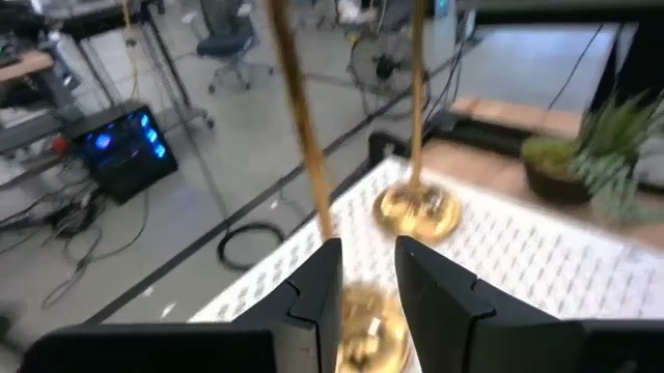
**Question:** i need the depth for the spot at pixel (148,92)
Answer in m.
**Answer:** 3.211

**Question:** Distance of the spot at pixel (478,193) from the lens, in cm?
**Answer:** 26.9

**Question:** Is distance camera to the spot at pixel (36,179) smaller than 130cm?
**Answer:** No.

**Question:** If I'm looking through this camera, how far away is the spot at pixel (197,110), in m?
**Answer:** 2.788

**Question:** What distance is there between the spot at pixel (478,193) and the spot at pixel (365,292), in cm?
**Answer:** 13.3

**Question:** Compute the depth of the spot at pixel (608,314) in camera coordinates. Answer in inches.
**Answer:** 7.1

